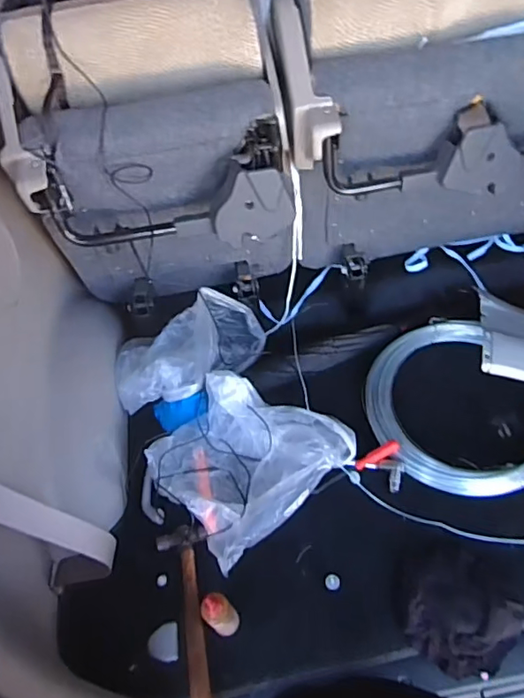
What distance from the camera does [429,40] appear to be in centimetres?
95.5

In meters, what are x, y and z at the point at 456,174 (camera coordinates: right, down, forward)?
(0.346, -0.309, 0.968)

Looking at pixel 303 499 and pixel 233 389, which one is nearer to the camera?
pixel 303 499

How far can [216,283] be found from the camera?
132.3 cm

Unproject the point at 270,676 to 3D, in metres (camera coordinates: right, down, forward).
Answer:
(0.015, 0.551, 0.895)

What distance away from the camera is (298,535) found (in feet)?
3.31

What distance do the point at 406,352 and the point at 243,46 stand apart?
693mm

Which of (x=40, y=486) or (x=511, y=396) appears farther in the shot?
(x=511, y=396)

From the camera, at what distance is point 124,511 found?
1079 mm

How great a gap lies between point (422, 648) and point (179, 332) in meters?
0.79

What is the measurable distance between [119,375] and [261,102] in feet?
2.07

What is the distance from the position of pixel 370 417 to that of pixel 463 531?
28.5 centimetres

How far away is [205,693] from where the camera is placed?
0.86m

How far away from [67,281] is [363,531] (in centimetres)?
83.6

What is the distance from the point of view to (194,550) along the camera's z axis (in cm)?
100.7

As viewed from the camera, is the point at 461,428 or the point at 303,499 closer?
the point at 303,499

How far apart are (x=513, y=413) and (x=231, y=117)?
809 millimetres

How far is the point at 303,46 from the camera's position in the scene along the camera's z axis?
918mm

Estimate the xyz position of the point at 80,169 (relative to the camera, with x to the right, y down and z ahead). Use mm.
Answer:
(-309, -306, 950)

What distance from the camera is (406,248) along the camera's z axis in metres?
1.36

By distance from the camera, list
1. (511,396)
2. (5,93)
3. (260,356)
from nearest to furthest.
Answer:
(5,93) < (511,396) < (260,356)

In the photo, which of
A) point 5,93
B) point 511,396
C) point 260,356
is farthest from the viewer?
point 260,356

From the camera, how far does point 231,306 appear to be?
4.095 feet
